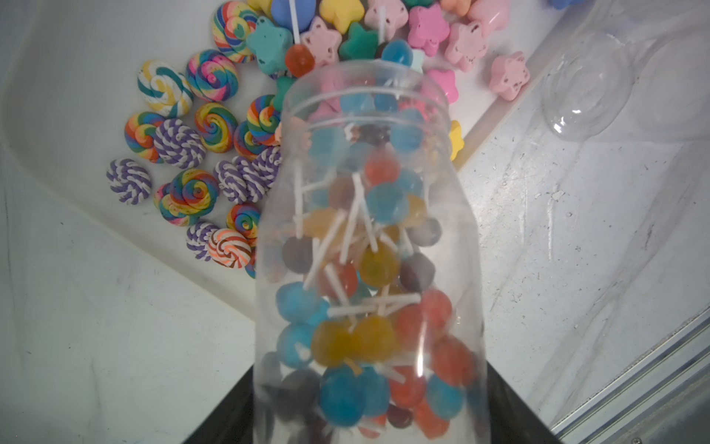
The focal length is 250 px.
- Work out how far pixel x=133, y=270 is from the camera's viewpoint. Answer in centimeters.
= 17.2
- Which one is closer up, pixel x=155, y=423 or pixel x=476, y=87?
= pixel x=476, y=87
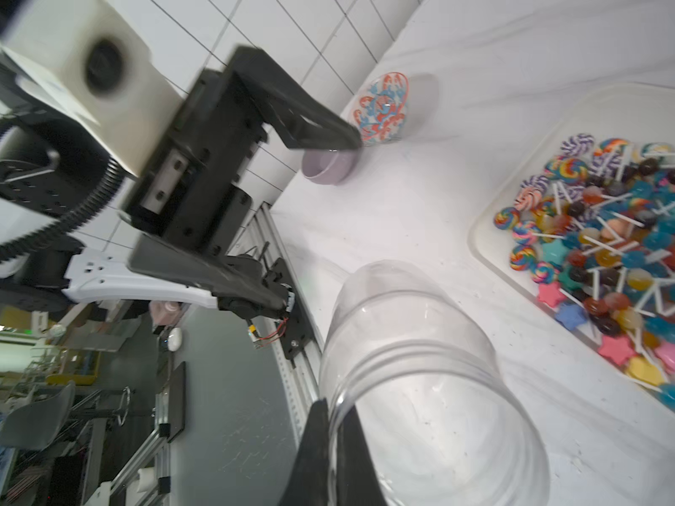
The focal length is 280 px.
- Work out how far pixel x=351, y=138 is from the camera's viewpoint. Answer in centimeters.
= 15.8
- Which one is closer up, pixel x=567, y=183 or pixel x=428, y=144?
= pixel x=567, y=183
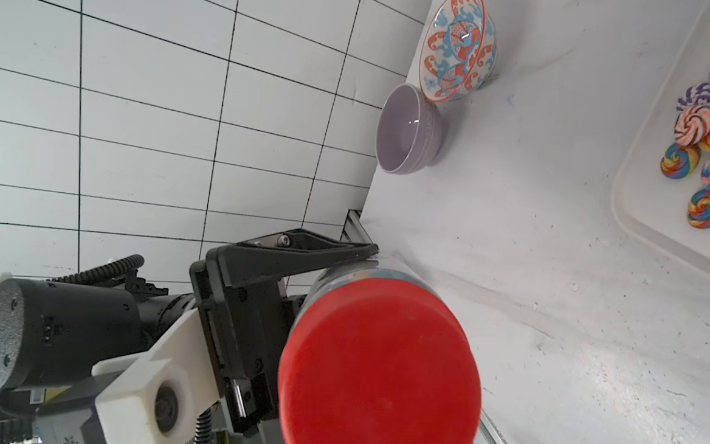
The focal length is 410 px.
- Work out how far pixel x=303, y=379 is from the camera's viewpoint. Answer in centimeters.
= 11.9
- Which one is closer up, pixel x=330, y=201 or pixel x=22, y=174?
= pixel x=22, y=174
